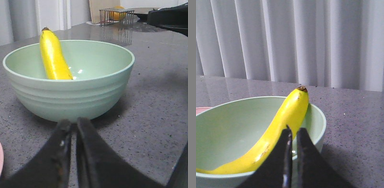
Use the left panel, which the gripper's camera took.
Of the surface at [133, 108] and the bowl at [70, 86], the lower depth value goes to the bowl at [70, 86].
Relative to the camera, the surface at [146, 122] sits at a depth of 37.1 cm.
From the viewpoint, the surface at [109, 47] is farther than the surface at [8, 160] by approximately 13.3 cm.
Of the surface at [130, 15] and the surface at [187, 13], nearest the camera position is the surface at [187, 13].
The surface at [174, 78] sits 53.6 cm from the camera.
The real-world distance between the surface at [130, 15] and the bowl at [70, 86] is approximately 90.1 cm.
